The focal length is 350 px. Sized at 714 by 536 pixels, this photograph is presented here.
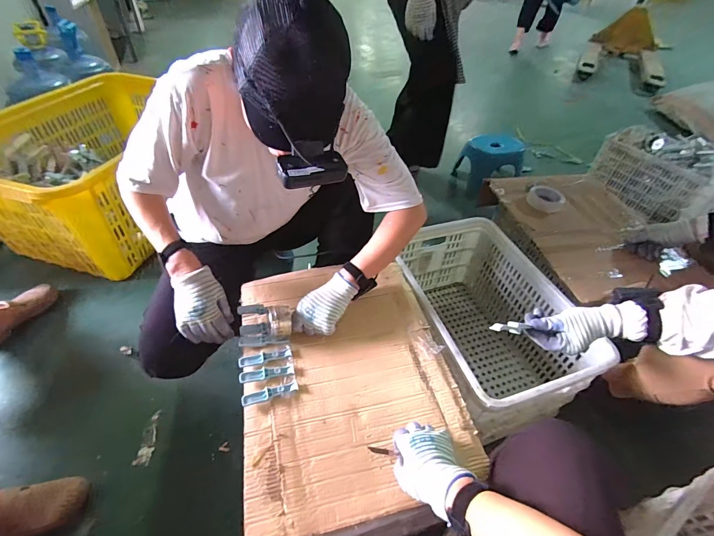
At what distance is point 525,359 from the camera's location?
3.367 feet

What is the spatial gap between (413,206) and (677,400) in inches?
25.89

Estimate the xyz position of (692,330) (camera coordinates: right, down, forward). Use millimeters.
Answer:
(552, 103, 576)

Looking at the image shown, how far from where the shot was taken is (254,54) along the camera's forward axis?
0.441 m

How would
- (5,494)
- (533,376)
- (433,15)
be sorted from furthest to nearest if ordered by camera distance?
1. (433,15)
2. (533,376)
3. (5,494)

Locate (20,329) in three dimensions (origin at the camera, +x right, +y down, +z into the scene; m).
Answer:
(-0.954, 0.175, 0.991)

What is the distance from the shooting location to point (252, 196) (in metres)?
0.749

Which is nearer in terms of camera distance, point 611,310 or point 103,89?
point 611,310

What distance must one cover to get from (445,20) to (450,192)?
2.851ft

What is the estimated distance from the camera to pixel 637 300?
0.629 meters

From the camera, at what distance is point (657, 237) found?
1101 millimetres

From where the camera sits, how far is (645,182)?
187.9 cm

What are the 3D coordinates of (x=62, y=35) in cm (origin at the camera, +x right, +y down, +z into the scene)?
(-136.3, -107.4, 161.9)

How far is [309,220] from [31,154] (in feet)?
3.575

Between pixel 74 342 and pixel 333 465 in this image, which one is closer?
pixel 333 465

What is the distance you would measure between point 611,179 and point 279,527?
237.2 centimetres

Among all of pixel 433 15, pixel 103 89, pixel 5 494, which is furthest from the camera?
pixel 103 89

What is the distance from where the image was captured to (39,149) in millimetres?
1269

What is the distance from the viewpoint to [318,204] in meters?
0.917

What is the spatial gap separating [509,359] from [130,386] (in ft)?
3.647

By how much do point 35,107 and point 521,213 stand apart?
179.2cm

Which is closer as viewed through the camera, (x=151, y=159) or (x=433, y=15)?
(x=151, y=159)

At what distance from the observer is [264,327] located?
2.436ft
